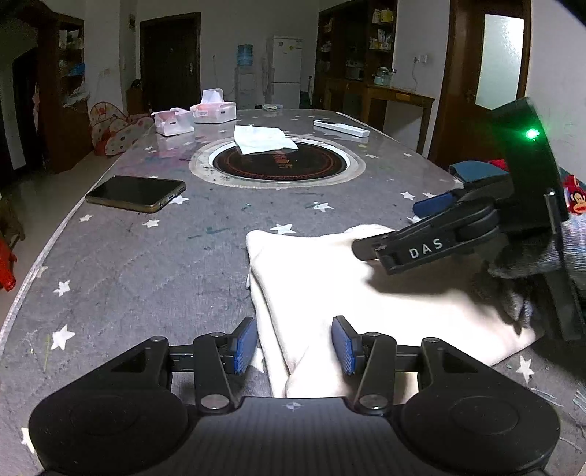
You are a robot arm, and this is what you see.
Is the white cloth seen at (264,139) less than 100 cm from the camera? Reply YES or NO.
YES
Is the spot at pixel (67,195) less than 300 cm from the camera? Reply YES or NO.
YES
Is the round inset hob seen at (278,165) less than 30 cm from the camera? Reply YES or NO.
NO
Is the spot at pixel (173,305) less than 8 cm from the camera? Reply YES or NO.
NO
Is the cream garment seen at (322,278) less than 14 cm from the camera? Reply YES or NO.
NO
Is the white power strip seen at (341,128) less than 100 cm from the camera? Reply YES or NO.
YES
